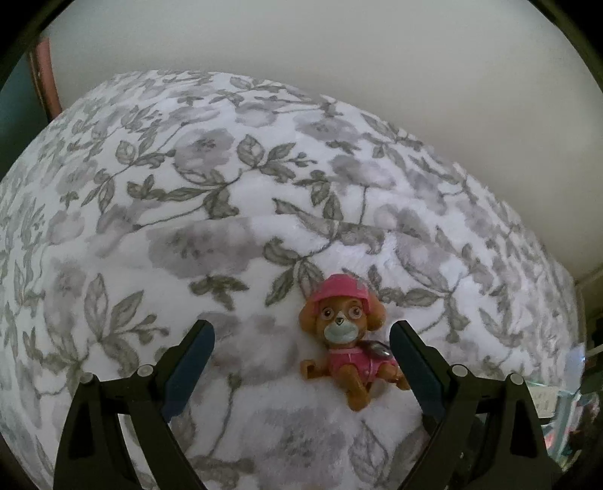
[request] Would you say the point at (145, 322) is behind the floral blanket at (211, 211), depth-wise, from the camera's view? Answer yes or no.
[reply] No.
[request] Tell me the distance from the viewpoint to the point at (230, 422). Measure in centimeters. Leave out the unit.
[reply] 10.5
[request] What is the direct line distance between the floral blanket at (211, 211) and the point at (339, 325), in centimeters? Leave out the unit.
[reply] 12.1
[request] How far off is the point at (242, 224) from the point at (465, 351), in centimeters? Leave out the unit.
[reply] 20.1
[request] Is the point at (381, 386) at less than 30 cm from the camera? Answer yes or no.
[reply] Yes.
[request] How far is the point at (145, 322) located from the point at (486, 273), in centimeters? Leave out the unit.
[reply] 28.7
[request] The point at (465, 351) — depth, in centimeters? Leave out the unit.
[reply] 14.5
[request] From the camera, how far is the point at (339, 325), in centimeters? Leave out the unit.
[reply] 11.1
